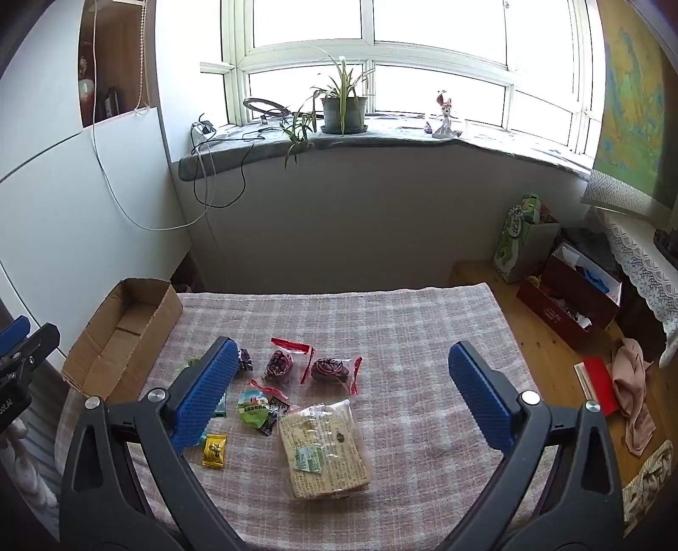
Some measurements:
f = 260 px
Prompt: The rabbit figurine at (446, 114) further away than the cracker pack at (324, 449)?
Response: Yes.

Prompt: I want to know how far the potted plant at (343, 111) is from the camera.
Response: 23.9 inches.

Prompt: Roughly how far is the cracker pack at (324, 449) from the rabbit figurine at (446, 114) in the actual scene?
Response: 37.7 inches.

